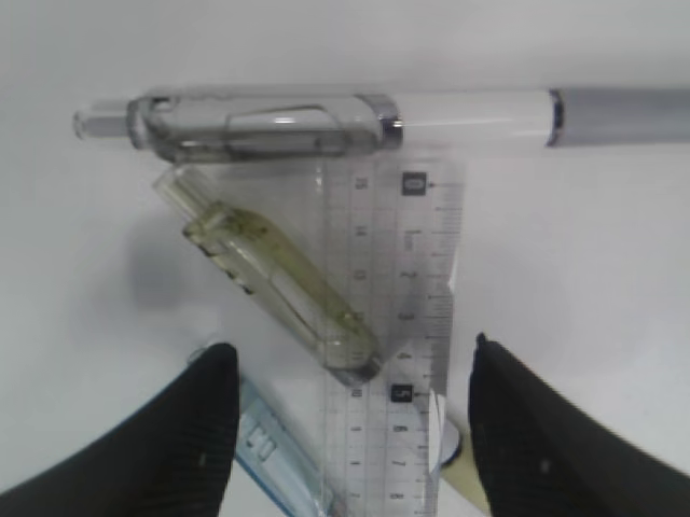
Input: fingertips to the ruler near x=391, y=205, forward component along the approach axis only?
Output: 11 millimetres
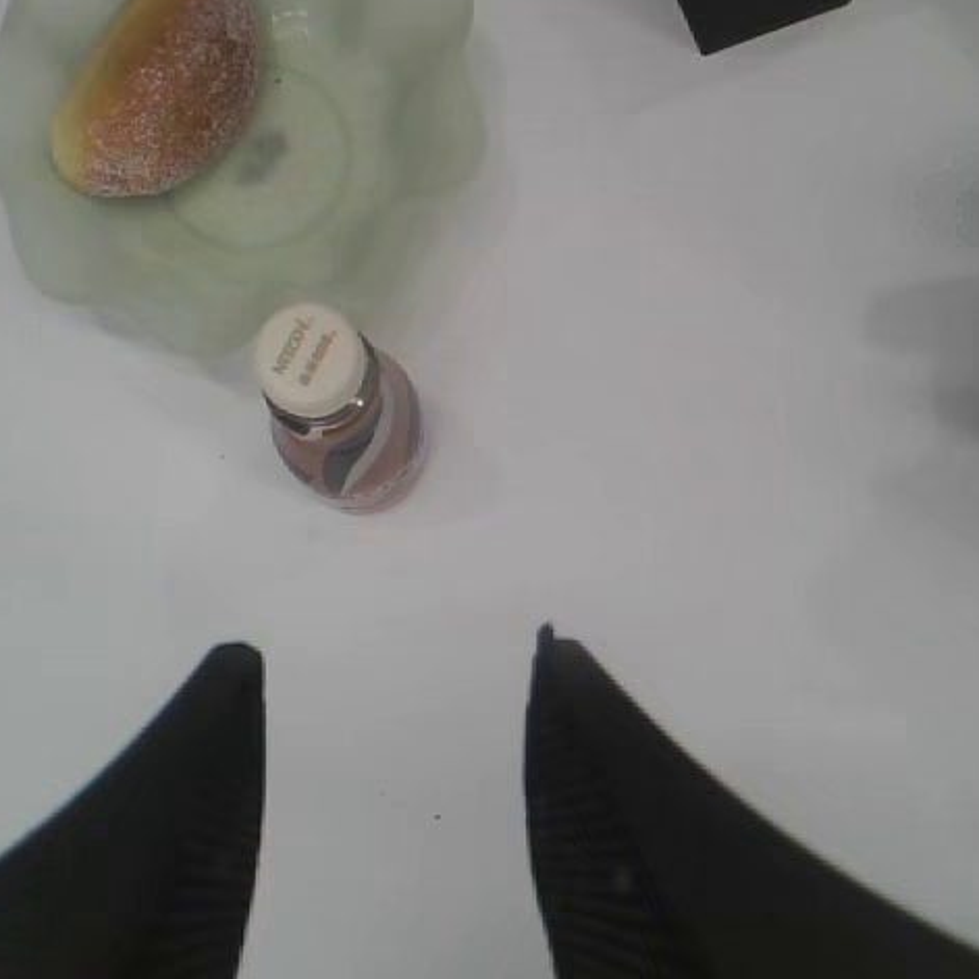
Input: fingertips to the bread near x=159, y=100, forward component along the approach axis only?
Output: 350 millimetres
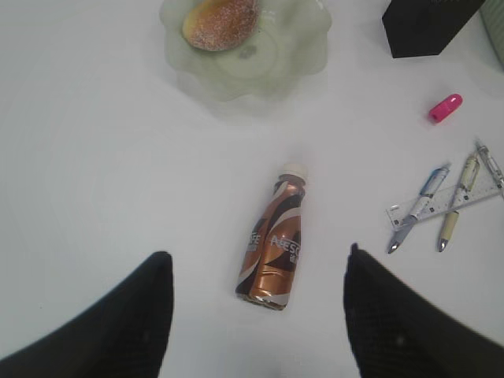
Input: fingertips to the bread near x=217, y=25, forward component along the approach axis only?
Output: 421 millimetres
